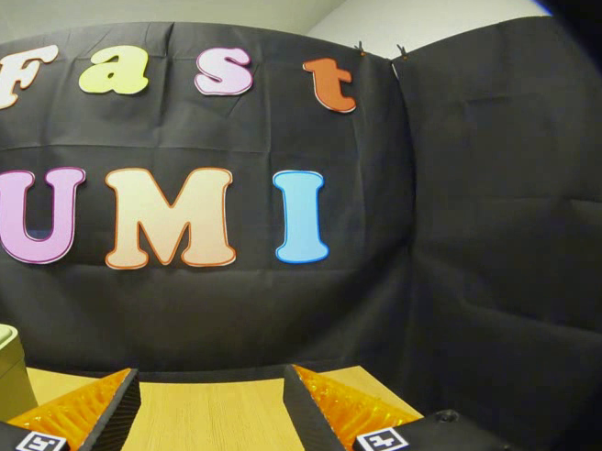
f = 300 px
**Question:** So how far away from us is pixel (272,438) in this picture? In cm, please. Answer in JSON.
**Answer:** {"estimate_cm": 43.5}

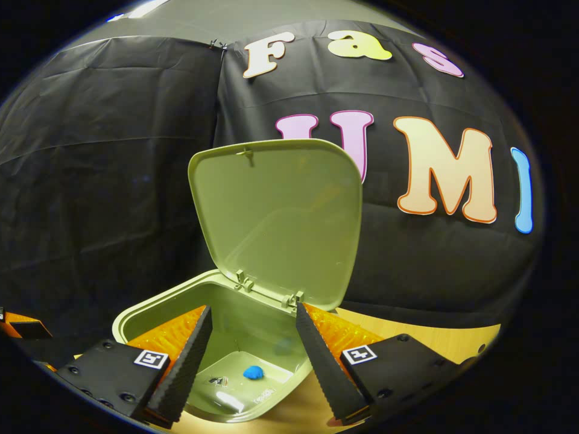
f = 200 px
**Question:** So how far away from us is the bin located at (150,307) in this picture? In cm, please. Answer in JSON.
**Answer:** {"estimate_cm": 17.4}

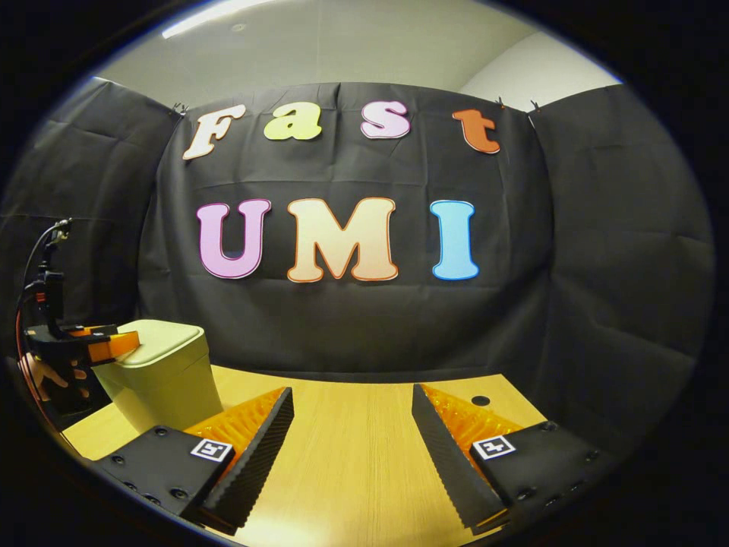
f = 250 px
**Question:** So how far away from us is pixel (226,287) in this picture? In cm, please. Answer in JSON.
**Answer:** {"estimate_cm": 78.8}

